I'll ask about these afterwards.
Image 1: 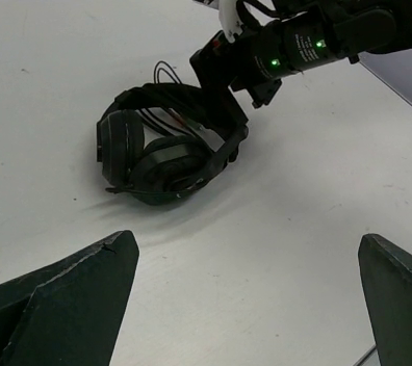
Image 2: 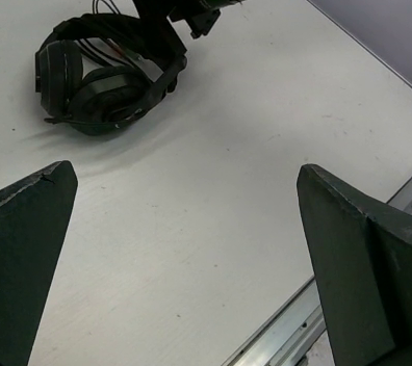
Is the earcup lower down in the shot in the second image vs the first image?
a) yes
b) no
b
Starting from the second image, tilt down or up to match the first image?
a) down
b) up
b
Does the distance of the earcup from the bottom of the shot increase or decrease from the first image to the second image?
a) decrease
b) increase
b
